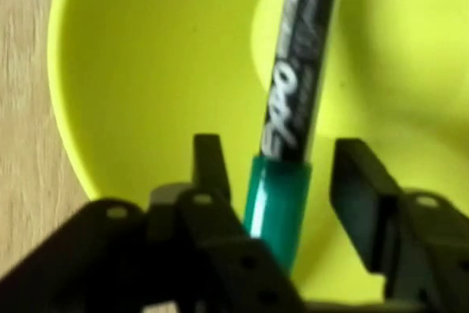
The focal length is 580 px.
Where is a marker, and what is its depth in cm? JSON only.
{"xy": [282, 171], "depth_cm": 18.9}
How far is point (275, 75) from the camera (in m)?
0.19
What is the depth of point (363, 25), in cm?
21.1
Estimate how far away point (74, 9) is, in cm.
18.5
